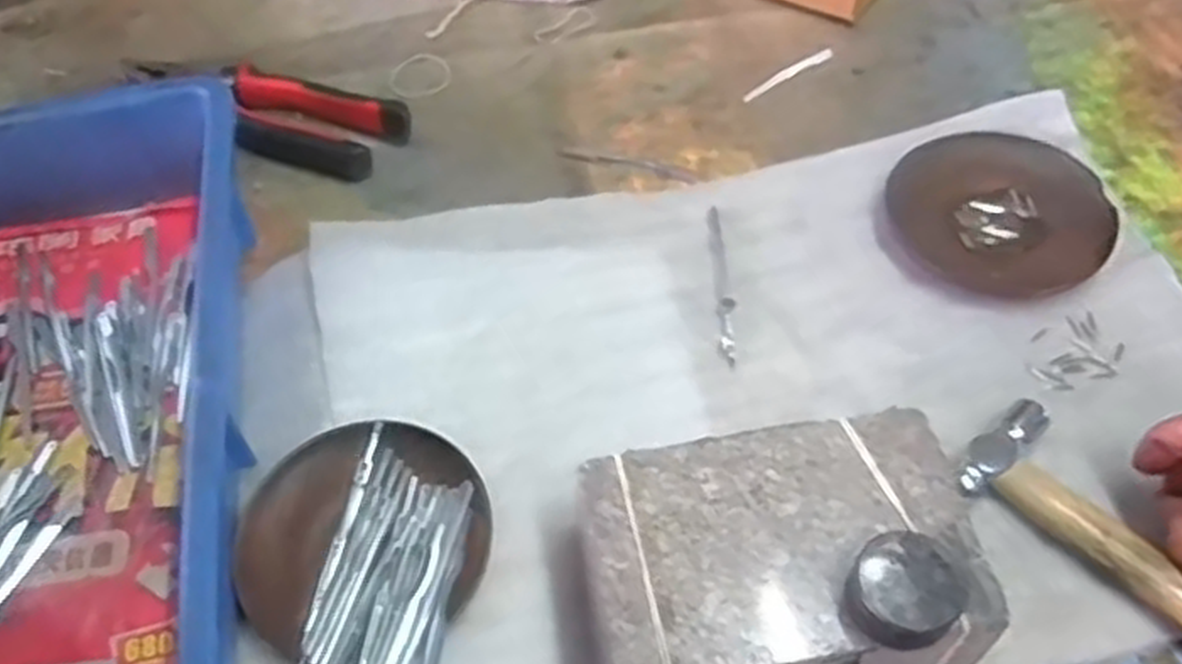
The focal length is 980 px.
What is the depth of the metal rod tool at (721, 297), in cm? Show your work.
Edge pixels: (715, 206), (730, 367)
True size parallel to the image plane: about 8.7 cm
Size in pixels = sqrt((730 - 715)^2 + (367 - 206)^2) = 162 px
Distance = focal length * true size / size in pixels = 980 * 8.7 / 162 = 52.6 cm
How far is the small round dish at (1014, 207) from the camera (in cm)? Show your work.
Edge pixels: (883, 216), (1119, 217)
True size parallel to the image plane: about 12.9 cm
Size in pixels = sqrt((1119 - 883)^2 + (217 - 216)^2) = 236 px
Distance = focal length * true size / size in pixels = 980 * 12.9 / 236 = 53.6 cm
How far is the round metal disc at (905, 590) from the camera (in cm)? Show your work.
Edge pixels: (843, 591), (968, 591)
True size parallel to the image plane: about 4.5 cm
Size in pixels = 968 - 843 = 125 px
Distance = focal length * true size / size in pixels = 980 * 4.5 / 125 = 35.3 cm
